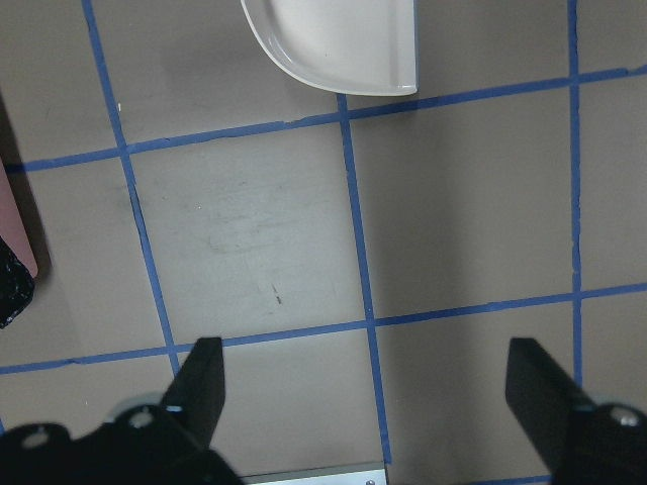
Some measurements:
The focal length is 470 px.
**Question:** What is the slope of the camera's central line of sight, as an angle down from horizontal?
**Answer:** 81°

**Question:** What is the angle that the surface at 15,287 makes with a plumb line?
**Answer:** 25°

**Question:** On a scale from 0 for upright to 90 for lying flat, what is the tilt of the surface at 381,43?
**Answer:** 89°

